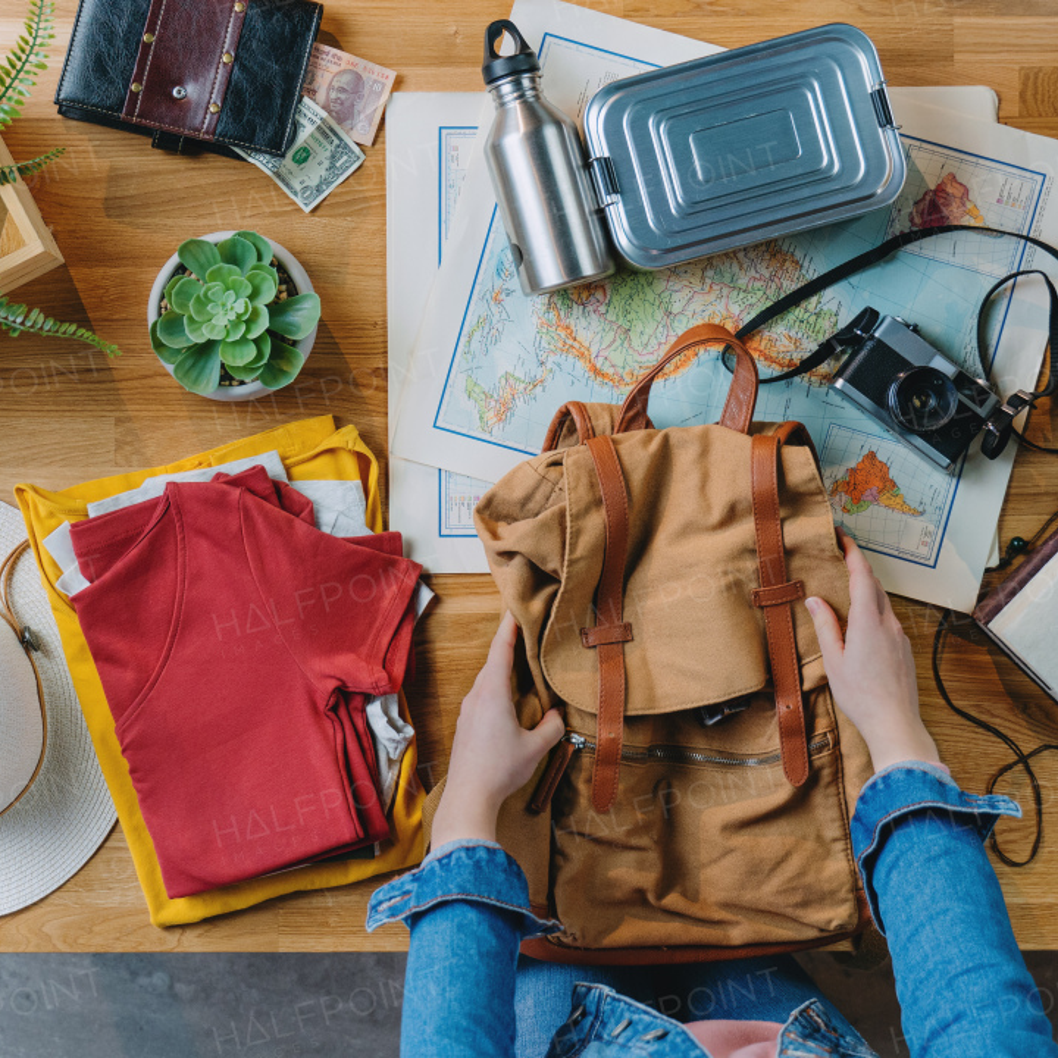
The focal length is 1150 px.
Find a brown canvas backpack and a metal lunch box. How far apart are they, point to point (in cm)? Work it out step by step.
Brown canvas backpack: at (663, 663), depth ~ 85.0 cm
Metal lunch box: at (744, 147), depth ~ 85.1 cm
Difference across the image ~ 38.6 cm
Depth difference = 85.1 - 85.0 = 0.1 cm
Total distance = sqrt(difference across the image**2 + depth difference**2) = sqrt(38.6**2 + 0.1**2) = 38.6 cm
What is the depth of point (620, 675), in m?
0.85
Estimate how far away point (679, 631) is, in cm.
84.8
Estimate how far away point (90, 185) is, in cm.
91.6
